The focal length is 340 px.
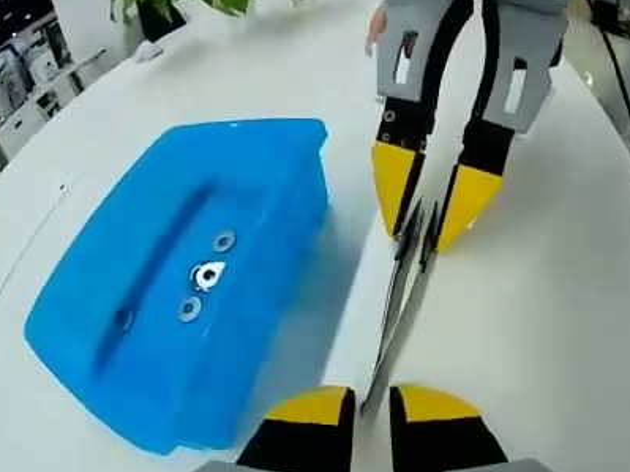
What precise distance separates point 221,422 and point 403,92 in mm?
160

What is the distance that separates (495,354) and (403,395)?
0.173ft

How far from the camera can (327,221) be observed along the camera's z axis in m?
0.194

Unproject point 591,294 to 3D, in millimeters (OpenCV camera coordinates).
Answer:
(136, 30, 122)

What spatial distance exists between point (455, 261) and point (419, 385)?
0.067m

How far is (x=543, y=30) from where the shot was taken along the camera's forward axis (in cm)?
9.6

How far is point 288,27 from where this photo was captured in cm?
56.6

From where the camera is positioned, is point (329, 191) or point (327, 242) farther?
point (329, 191)

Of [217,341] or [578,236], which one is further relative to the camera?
[578,236]

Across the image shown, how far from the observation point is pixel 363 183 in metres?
0.209

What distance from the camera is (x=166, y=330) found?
0.163 metres

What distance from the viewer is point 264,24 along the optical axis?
0.642 metres

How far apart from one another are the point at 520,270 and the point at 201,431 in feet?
0.524

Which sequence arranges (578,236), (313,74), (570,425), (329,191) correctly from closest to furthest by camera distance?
(570,425) → (578,236) → (329,191) → (313,74)

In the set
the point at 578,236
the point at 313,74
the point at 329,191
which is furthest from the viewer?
the point at 313,74

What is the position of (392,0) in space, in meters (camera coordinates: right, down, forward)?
(0.031, -0.108, 0.122)

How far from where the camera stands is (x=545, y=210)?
0.533ft

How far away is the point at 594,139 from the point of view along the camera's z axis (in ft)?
0.638

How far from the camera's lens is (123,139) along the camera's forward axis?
365 mm

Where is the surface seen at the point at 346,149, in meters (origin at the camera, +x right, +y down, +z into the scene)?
(0.022, -0.064, 0.238)

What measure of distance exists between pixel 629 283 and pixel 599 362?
0.178 feet

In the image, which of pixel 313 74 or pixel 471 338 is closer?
pixel 471 338

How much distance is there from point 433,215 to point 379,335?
7.5 cm
